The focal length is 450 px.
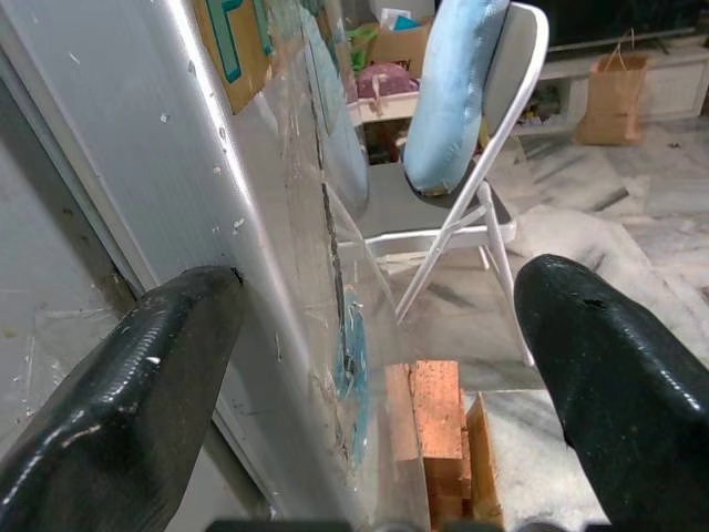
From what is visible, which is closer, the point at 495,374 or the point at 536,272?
the point at 536,272

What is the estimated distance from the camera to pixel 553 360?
0.286 feet

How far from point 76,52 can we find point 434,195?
93.9 centimetres

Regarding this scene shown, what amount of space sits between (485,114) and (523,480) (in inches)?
27.84

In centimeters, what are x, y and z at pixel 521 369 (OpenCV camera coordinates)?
(39.7, 25.3, 108.7)

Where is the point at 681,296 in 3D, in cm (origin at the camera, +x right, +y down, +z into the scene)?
(86.2, 8.5, 119.1)

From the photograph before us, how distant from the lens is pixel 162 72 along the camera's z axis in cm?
7.9

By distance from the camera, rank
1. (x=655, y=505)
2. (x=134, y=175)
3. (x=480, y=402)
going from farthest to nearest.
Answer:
(x=480, y=402) → (x=134, y=175) → (x=655, y=505)

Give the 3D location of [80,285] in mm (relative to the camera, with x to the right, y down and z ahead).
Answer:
(-61, 5, 99)

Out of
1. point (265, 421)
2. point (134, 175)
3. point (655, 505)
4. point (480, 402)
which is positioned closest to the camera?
point (655, 505)

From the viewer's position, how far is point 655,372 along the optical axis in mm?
61

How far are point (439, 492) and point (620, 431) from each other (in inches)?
32.44

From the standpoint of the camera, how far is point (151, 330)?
69 millimetres

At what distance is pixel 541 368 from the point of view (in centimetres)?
9.4

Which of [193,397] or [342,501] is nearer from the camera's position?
[193,397]

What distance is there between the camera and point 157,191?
9.0cm

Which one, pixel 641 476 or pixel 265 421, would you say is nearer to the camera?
pixel 641 476

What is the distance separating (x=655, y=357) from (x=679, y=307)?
4.463ft

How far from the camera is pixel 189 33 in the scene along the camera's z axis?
0.255ft

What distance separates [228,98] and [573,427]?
3.53 inches

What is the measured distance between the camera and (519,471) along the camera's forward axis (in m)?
0.897

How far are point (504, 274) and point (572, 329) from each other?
88.3 cm

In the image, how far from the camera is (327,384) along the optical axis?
0.130 m
